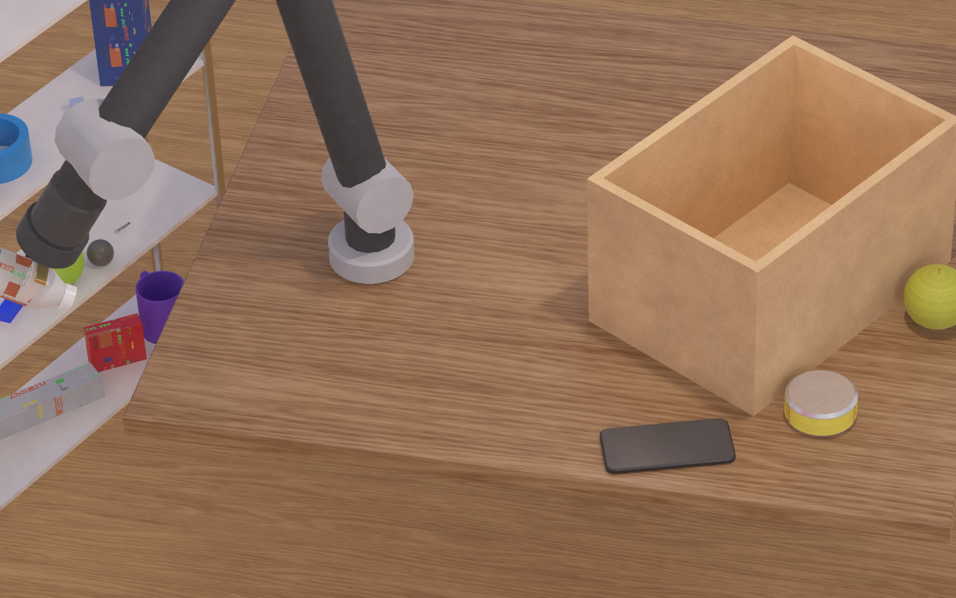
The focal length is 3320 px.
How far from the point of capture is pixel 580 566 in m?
4.687

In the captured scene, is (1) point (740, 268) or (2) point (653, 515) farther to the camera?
(2) point (653, 515)

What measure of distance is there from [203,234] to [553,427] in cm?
150.2

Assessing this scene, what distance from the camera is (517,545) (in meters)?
4.724

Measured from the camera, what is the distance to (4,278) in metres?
3.824

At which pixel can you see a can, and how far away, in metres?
(821, 403), 3.863 metres

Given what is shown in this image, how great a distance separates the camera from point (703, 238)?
3.808 meters

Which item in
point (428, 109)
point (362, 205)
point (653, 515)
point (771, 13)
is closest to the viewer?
point (362, 205)

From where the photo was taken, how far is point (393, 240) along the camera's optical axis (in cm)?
411.1

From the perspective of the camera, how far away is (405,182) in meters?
4.039

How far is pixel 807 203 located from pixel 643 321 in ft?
1.159

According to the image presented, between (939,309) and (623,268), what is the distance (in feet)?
1.255

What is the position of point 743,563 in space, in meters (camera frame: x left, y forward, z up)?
(-0.374, 4.682, -0.372)

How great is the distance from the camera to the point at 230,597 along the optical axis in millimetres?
4662

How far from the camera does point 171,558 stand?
186.04 inches

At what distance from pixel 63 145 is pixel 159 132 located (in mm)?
1792

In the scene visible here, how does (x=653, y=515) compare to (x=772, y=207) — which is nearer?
(x=772, y=207)

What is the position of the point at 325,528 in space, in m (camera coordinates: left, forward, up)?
(0.219, 4.763, -0.328)
